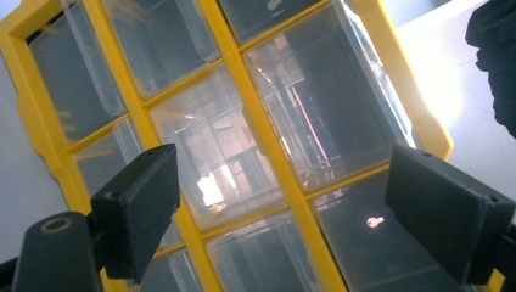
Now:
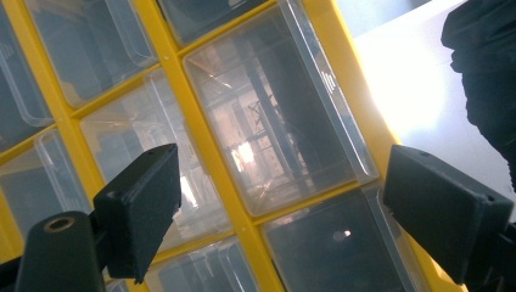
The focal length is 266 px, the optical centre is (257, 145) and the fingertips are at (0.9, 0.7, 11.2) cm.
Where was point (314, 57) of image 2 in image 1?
[364, 49]
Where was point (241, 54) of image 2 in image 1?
[294, 48]
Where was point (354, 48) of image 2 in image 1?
[399, 40]
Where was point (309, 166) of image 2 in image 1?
[349, 150]
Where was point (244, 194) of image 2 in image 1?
[296, 172]
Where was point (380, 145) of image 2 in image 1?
[425, 128]
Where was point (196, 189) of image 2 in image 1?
[252, 171]
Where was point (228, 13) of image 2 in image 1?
[280, 14]
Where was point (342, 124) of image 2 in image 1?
[389, 107]
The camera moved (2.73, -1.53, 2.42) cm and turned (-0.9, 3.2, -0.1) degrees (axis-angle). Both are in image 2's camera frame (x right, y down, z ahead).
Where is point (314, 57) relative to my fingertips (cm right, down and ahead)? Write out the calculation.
Match in image 1: (364, 49)
Lens distortion: small
With the camera's turn undone = (364, 49) rotated by (0.9, -3.2, 0.1) degrees = (348, 46)
Parallax in x = 348 − 314 = 34 px
Pixels from centre = 348 − 257 = 91 px
Depth = (focal length × move right − pixels from centre × move ahead) ÷ parallax = (266 × 2.73 − 91 × 2.42) ÷ 34 = (726.18 − 220.22) ÷ 34 = 505.96 ÷ 34 = 14.9 cm
Right of the camera = (x − centre x) × depth ÷ focal length = (314 − 257) × 14.9 ÷ 266 = 3.2 cm
Down from the camera = (y − centre y) × depth ÷ focal length = (57 − 145) × 14.9 ÷ 266 = -4.9 cm
From the fingertips = (right, down, depth) − fingertips = (3.2, -4.9, 14.9) − (0.9, 0.7, 11.2) = (2.3, -5.6, 3.7) cm
Between the fingers? no
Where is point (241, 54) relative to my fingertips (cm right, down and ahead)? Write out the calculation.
Match in image 1: (294, 48)
Lens distortion: small
With the camera's turn undone = (294, 48) rotated by (0.9, -3.2, 0.1) degrees = (279, 44)
Parallax in x = 279 − 241 = 38 px
Pixels from centre = 279 − 257 = 22 px
Depth = (focal length × move right − pixels from centre × move ahead) ÷ parallax = (266 × 2.73 − 22 × 2.42) ÷ 38 = (726.18 − 53.24) ÷ 38 = 672.94 ÷ 38 = 17.7 cm
Right of the camera = (x − centre x) × depth ÷ focal length = (241 − 257) × 17.7 ÷ 266 = -1.1 cm
Down from the camera = (y − centre y) × depth ÷ focal length = (54 − 145) × 17.7 ÷ 266 = -6.1 cm
From the fingertips = (right, down, depth) − fingertips = (-1.1, -6.1, 17.7) − (0.9, 0.7, 11.2) = (-2.0, -6.8, 6.5) cm
Between the fingers? no
